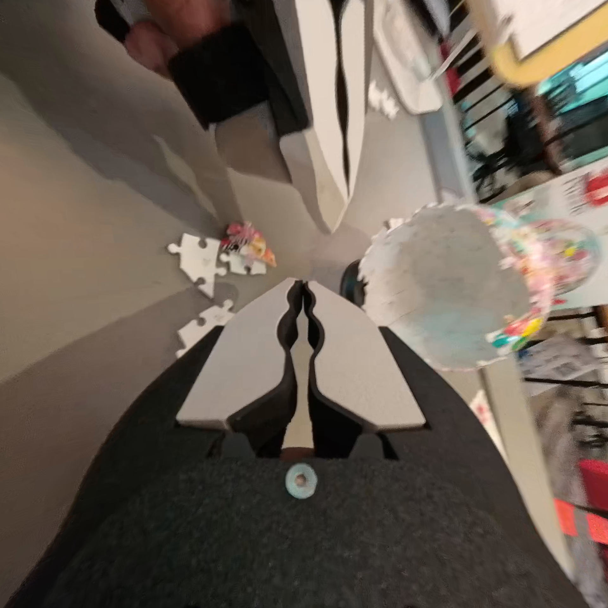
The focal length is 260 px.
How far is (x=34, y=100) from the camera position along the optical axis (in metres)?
0.130

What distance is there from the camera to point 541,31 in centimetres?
28.7

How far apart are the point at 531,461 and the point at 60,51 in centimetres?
71.9

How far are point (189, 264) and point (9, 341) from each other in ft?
0.277

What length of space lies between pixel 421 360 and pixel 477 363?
12.4cm

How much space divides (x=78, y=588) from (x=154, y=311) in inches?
4.94

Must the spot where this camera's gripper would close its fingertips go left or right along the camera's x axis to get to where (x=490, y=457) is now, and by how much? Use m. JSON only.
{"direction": "right", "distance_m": 0.042}

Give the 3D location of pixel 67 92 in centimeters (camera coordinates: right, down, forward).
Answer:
(-12.8, -11.5, 13.9)

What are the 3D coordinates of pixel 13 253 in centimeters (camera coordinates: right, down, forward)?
(-13.2, -2.3, 11.6)

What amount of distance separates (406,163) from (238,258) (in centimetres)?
31.7

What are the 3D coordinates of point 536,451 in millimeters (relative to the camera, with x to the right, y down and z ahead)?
(414, 262, 454)

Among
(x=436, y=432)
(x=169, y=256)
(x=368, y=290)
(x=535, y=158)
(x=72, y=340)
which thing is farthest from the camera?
(x=535, y=158)

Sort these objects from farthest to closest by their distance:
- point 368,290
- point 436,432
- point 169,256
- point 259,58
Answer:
point 368,290
point 169,256
point 259,58
point 436,432

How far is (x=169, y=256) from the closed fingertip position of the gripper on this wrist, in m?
0.084

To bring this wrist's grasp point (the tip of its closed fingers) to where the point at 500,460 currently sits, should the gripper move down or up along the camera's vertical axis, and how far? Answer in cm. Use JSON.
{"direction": "down", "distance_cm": 4.5}

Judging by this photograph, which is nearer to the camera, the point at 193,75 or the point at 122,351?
the point at 193,75

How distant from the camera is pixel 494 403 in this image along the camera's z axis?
1.276ft

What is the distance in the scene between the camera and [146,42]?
104 millimetres

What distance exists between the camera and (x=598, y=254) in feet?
1.136

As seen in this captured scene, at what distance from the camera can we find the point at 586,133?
5.210 ft

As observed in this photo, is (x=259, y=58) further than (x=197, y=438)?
Yes

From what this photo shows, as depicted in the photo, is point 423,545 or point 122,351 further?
point 122,351

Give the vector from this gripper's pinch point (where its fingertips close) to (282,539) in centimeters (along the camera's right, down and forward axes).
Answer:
(-0.3, 4.9, -10.1)

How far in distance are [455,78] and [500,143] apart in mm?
2023

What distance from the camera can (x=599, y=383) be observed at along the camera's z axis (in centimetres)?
129.0

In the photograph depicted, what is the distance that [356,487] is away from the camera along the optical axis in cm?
4.8

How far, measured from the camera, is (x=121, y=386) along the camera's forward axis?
0.427 ft
